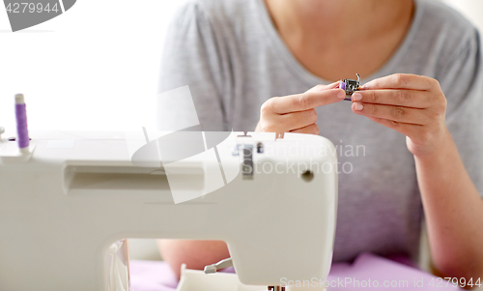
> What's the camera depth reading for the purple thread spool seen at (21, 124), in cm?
Roughly 56 cm.
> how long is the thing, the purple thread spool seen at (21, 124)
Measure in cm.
Roughly 6 cm.
